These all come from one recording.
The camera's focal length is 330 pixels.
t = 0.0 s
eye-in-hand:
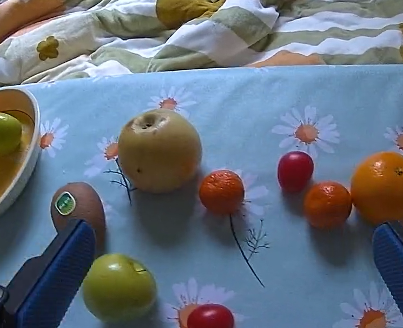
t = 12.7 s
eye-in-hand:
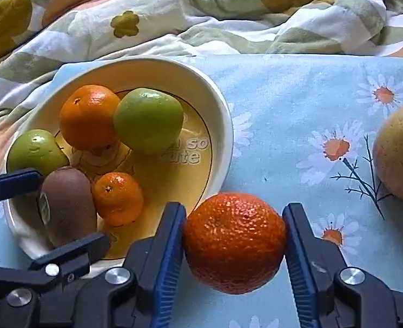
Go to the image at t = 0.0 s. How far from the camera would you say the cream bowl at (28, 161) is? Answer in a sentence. The cream bowl at (28, 161) appears at a camera distance of 0.304 m.
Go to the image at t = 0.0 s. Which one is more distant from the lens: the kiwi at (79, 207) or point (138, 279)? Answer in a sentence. Between the kiwi at (79, 207) and point (138, 279), the greater distance from the camera belongs to the kiwi at (79, 207).
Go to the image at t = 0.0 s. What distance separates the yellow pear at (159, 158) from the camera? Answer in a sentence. The range from the camera to the yellow pear at (159, 158) is 0.255 m.
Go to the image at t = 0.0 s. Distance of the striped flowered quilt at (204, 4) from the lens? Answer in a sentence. The range from the camera to the striped flowered quilt at (204, 4) is 0.692 m.
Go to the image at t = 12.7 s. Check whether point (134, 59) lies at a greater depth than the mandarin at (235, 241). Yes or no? yes
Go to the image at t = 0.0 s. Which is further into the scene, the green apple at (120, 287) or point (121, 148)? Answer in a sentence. Of the pair the green apple at (120, 287) and point (121, 148), the one farther out is point (121, 148).
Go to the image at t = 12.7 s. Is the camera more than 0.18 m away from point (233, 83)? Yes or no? yes
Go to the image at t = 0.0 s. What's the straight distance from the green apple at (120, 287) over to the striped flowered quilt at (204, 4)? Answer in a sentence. The segment joining the green apple at (120, 287) and the striped flowered quilt at (204, 4) has a length of 0.657 m.
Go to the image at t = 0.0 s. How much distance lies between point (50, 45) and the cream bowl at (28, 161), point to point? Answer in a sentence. Point (50, 45) and the cream bowl at (28, 161) sit about 0.560 m from each other.
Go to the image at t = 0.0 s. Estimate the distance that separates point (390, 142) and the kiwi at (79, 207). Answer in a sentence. A string stretched from point (390, 142) to the kiwi at (79, 207) would measure 0.284 m.
